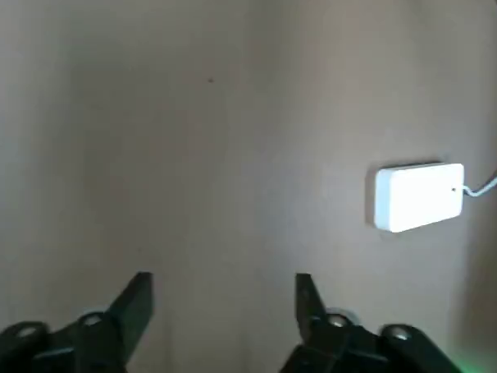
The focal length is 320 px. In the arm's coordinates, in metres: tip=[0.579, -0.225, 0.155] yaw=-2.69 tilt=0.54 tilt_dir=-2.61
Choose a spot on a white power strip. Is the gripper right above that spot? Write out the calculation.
White power strip: pixel (417, 195)
Spot straight below the gripper: (148, 224)
Gap right in the image ~ 0.376 m
Gap up in the image ~ 0.000 m
Image right, in the arm's axes = (cos(yaw), sin(yaw)) = (cos(-2.69), sin(-2.69)) = (-0.900, -0.436)
Image up, in the arm's axes = (-sin(yaw), cos(yaw)) = (0.436, -0.900)
Move = gap right * image right + gap up * image up = 0.376 * (-0.900, -0.436) + 0.000 * (0.436, -0.900) = (-0.338, -0.164) m
Target = tip + move = (0.579, -0.225) + (-0.338, -0.164) = (0.241, -0.389) m
Length of the move = sqrt((-0.338)**2 + (-0.164)**2) = 0.376 m
Lined up (within 0.02 m)? 0.376 >= 0.02, so no
